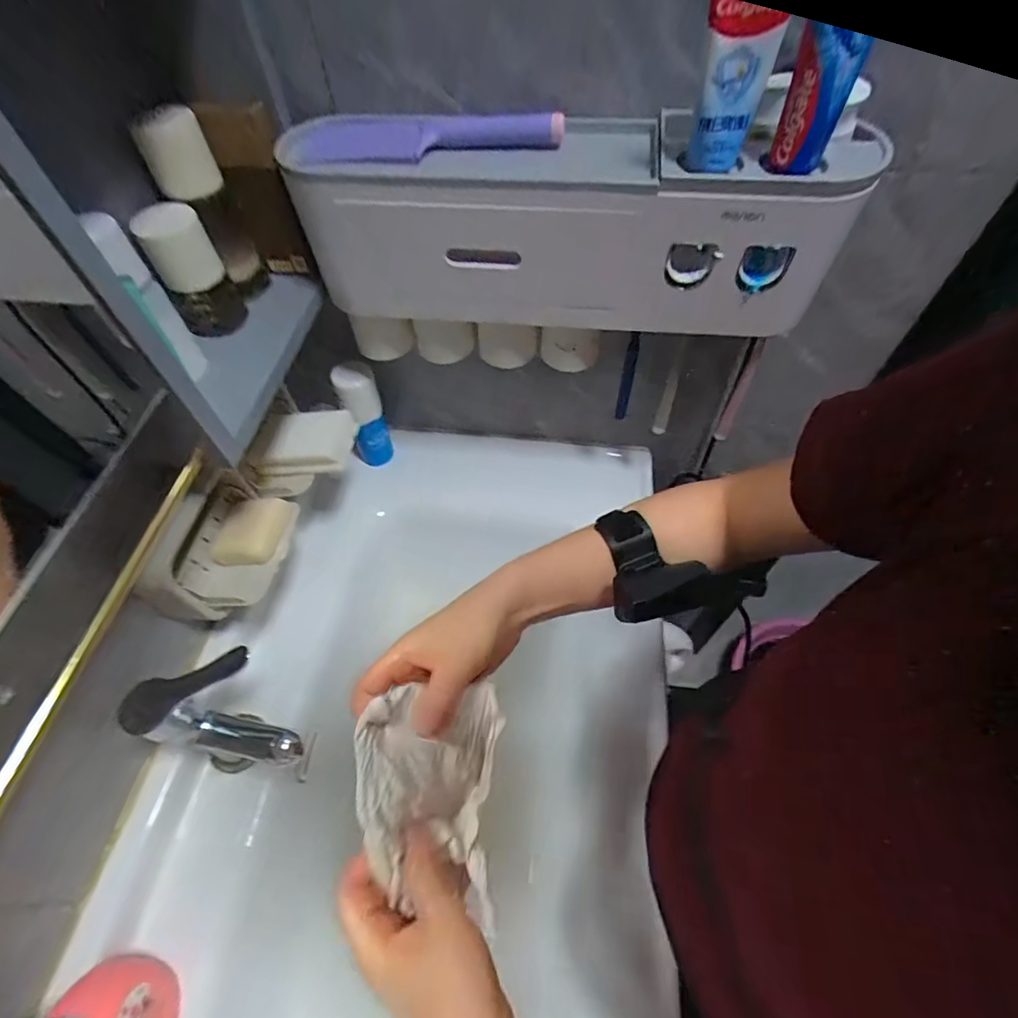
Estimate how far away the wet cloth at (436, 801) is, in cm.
30.8
